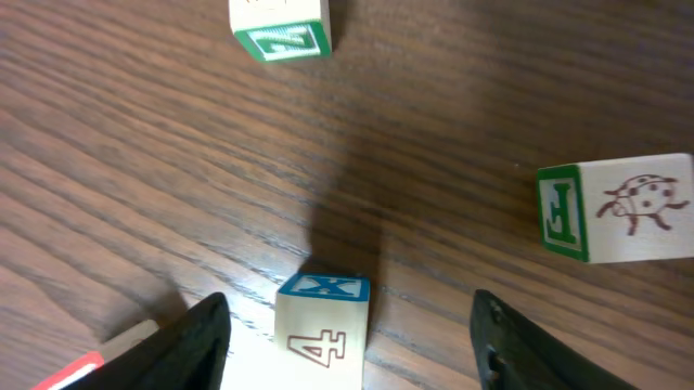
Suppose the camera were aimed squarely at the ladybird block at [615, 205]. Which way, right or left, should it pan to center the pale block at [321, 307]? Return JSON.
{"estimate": "left"}

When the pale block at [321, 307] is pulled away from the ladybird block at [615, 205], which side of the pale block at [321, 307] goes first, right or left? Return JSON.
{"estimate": "left"}

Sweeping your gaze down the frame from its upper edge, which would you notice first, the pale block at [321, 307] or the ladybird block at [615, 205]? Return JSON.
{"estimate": "the ladybird block"}

